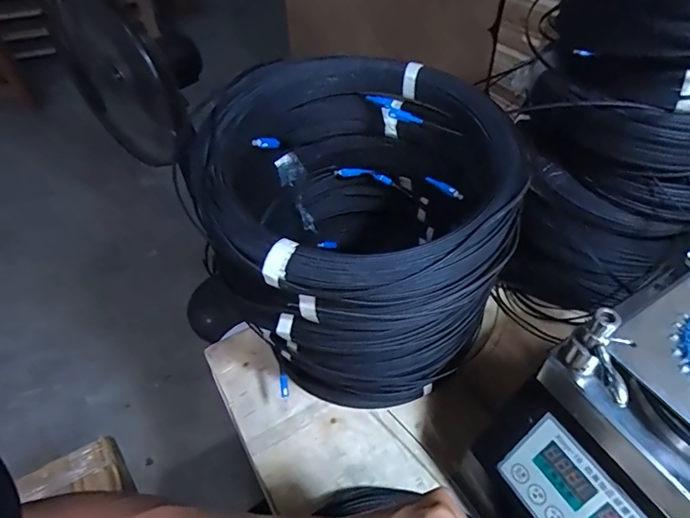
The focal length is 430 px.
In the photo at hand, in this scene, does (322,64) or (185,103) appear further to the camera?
(185,103)

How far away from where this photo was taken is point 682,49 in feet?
1.486

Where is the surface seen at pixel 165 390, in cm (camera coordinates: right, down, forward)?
(-65.7, 48.6, 167.6)

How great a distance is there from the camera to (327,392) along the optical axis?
58.2 centimetres

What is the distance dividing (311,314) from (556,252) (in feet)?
1.447

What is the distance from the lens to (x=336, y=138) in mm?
555

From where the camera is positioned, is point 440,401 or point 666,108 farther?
point 440,401

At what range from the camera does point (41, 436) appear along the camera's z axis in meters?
1.541

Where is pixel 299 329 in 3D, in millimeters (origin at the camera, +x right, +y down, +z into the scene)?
(-42, 66, 411)

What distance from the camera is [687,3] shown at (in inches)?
16.80

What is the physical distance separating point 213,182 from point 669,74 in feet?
1.700

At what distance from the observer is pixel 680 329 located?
34.1 centimetres

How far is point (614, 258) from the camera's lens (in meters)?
0.607

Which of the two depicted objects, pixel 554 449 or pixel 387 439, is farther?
pixel 387 439

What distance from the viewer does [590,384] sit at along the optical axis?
1.159 ft

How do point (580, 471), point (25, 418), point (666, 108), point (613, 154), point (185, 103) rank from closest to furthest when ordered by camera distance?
point (580, 471)
point (666, 108)
point (613, 154)
point (185, 103)
point (25, 418)

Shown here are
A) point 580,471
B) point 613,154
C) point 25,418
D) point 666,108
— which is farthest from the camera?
point 25,418

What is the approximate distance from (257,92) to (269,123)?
0.109 ft

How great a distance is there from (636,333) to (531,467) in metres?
0.161

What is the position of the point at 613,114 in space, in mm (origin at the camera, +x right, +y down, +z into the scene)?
(346, -186, 526)

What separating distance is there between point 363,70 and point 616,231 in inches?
16.55

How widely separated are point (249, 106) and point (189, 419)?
148.9cm

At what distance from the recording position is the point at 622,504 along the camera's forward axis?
1.117 ft
